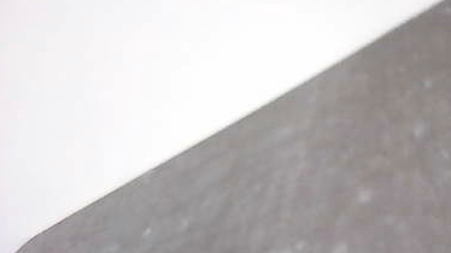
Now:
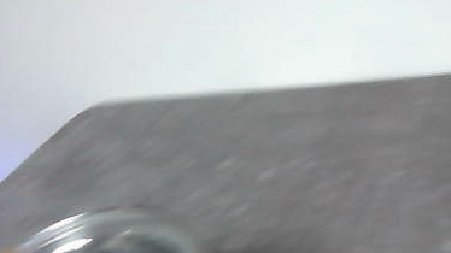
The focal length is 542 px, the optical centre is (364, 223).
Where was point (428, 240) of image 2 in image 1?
[342, 203]
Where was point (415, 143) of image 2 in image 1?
[312, 132]
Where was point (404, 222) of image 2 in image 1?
[316, 199]
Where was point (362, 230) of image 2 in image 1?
[279, 225]
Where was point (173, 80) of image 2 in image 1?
[87, 185]
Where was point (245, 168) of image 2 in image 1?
[165, 226]
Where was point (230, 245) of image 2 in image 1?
out of view
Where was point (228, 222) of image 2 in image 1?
out of view
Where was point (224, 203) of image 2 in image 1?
out of view
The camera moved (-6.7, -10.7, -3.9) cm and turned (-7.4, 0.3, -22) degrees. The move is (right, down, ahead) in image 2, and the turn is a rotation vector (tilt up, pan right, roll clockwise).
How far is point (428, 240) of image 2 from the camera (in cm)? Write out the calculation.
Same point in image 1: (342, 203)
Lens distortion: small
Without the rotation = (342, 203) rotated by (7.4, -0.3, 22) degrees = (362, 126)
Parallax in y = 126 - 240 = -114 px
Pixels from centre = 126 - 223 = -97 px
Depth = (focal length · move down - pixels from centre · move ahead) / parallax = (542 · (-10.7) - (-97) · (-3.9)) / (-114) = (-5799.4 - 378.3) / (-114) = -6177.7 / (-114) = 54.2 cm
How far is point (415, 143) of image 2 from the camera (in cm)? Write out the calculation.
Same point in image 1: (312, 132)
Lens distortion: small
Without the rotation = (312, 132) rotated by (7.4, -0.3, 22) degrees = (360, 46)
Parallax in y = 46 - 143 = -97 px
Pixels from centre = 46 - 223 = -177 px
Depth = (focal length · move down - pixels from centre · move ahead) / parallax = (542 · (-10.7) - (-177) · (-3.9)) / (-97) = (-5799.4 - 690.3) / (-97) = -6489.7 / (-97) = 66.9 cm
